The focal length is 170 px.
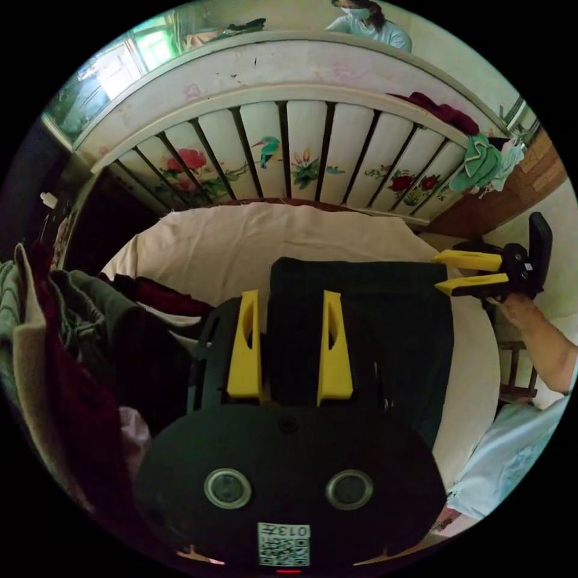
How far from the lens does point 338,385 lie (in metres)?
0.07

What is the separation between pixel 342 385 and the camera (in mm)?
65

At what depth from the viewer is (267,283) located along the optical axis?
0.726ft

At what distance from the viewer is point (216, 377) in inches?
2.56

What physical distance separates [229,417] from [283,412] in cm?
1.9

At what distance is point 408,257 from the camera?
0.746ft

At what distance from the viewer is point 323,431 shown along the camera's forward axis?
44 millimetres

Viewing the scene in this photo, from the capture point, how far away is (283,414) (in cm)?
4.8

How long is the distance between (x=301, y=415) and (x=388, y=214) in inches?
43.52

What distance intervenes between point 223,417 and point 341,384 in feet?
0.16

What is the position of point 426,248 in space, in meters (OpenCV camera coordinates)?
(0.235, -0.078, 0.235)

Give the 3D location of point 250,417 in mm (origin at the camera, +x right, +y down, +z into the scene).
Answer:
(-14, 42, 47)

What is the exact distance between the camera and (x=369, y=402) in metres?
0.06

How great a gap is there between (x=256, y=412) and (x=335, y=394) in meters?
0.03

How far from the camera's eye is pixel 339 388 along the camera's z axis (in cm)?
6.4

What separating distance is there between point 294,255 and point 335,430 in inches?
8.14

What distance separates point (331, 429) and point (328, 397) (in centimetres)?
1.8

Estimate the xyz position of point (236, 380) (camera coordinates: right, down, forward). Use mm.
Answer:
(-24, 38, 65)
